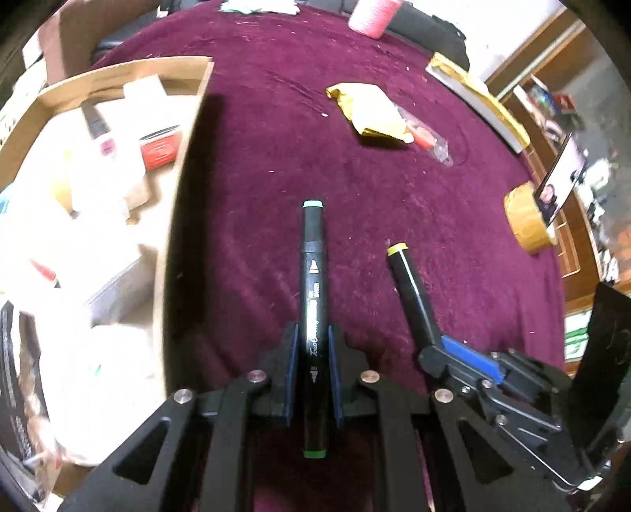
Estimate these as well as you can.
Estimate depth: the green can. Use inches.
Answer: No green can in view, so I can't say.
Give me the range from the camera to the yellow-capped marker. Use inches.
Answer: Estimated at 6.0 in.
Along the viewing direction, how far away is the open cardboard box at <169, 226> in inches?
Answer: Roughly 3.5 in.
